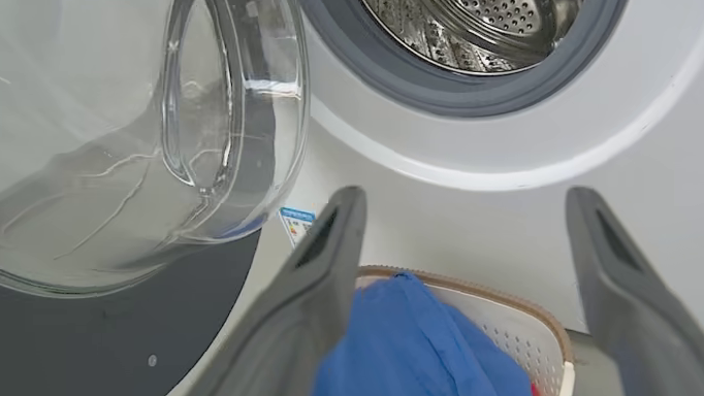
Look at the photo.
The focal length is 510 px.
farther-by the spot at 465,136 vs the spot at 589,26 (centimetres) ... 14.1
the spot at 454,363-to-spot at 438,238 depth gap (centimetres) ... 12.0
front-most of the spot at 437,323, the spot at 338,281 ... spot at 338,281
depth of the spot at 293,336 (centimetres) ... 8.1
